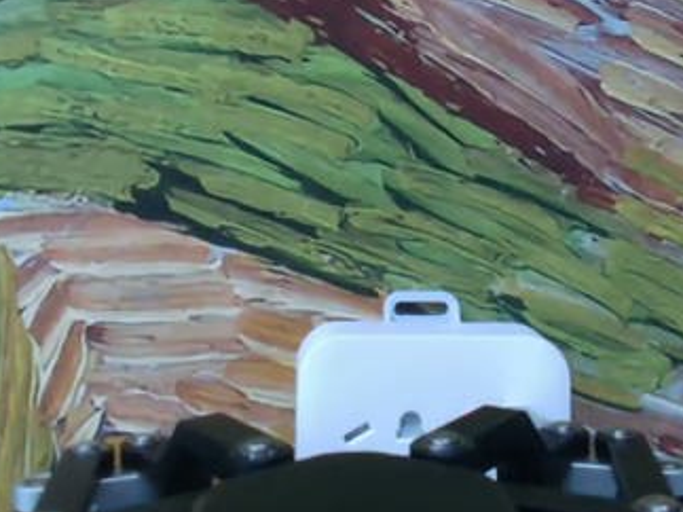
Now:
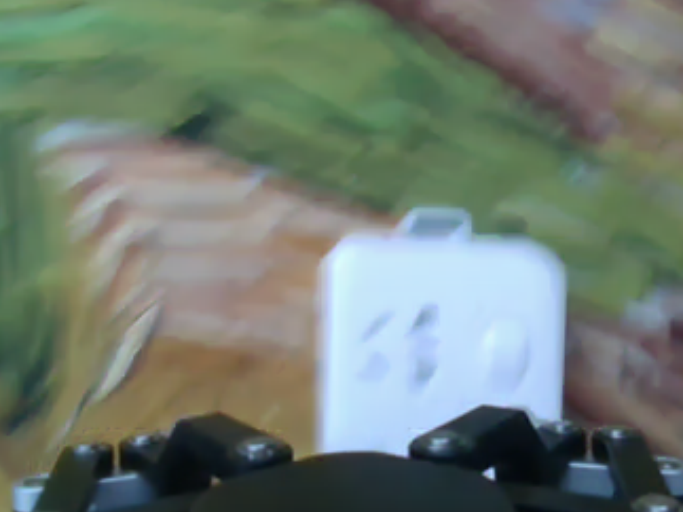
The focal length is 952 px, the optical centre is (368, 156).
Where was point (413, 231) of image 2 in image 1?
[394, 318]
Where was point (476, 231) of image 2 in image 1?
[465, 317]
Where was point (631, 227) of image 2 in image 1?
[645, 303]
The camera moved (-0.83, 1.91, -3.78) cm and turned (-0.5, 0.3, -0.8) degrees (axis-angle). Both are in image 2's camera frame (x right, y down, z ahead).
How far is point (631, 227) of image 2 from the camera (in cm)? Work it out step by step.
In image 1: (645, 303)
Lens distortion: small
Without the rotation = (645, 303) rotated by (0.5, -0.3, 0.8) degrees = (637, 298)
Disparity in y = 298 - 227 = 71 px
Pixels from centre = 298 - 156 = 142 px
Depth = (focal length * move down - pixels from centre * move ahead) / disparity = (952 * 1.91 - 142 * (-3.78)) / 71 = (1818.32 - (-536.76)) / 71 = 2355.08 / 71 = 33.2 cm
